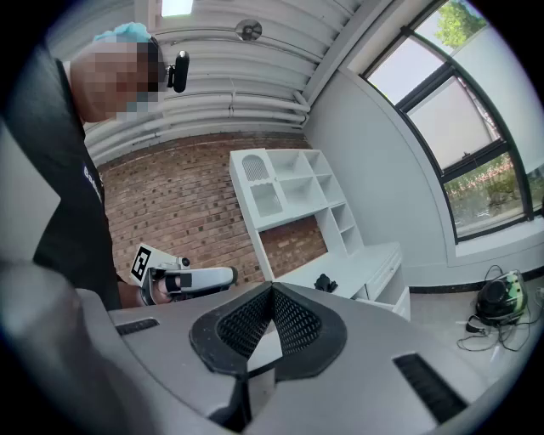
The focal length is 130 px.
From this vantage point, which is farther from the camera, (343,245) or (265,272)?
(343,245)

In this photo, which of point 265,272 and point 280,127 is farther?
point 280,127

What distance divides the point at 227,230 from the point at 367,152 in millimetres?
1591

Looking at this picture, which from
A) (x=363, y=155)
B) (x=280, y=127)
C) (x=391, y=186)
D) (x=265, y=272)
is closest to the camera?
(x=265, y=272)

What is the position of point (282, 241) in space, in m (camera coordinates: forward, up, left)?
(1.180, -0.229, -0.091)

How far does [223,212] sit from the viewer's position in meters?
1.065

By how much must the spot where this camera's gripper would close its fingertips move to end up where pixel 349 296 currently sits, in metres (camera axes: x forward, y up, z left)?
(0.410, -0.334, -0.383)

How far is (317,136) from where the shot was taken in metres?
1.596

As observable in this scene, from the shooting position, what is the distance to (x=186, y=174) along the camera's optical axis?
104.7cm

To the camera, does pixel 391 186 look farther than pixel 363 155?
No

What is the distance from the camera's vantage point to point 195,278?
6.01 inches

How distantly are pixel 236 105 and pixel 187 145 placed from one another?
26.92 inches

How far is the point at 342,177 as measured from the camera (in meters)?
1.443

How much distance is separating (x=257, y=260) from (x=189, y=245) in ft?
1.856

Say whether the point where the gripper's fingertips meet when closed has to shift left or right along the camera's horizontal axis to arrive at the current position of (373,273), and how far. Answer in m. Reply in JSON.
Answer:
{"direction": "right", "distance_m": 0.594}

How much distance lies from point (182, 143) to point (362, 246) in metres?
2.178

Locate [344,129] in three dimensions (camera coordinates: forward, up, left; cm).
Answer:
(122.8, 103.0, -84.4)

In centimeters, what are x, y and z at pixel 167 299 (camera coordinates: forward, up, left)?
(15.3, -13.4, 17.2)

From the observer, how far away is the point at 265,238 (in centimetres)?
113.4

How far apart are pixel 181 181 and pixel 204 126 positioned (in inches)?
26.41

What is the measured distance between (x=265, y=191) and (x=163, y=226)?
0.890m

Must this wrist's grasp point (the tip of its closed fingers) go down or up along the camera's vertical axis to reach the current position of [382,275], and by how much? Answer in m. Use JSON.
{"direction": "down", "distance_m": 0.312}

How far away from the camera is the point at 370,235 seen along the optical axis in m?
1.278

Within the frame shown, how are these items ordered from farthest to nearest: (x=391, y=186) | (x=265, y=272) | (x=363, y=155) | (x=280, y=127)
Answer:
(x=280, y=127) > (x=363, y=155) > (x=391, y=186) > (x=265, y=272)

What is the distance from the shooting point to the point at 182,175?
103.1 centimetres

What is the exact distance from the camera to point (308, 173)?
1.180m

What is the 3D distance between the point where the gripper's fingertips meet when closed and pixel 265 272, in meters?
0.823
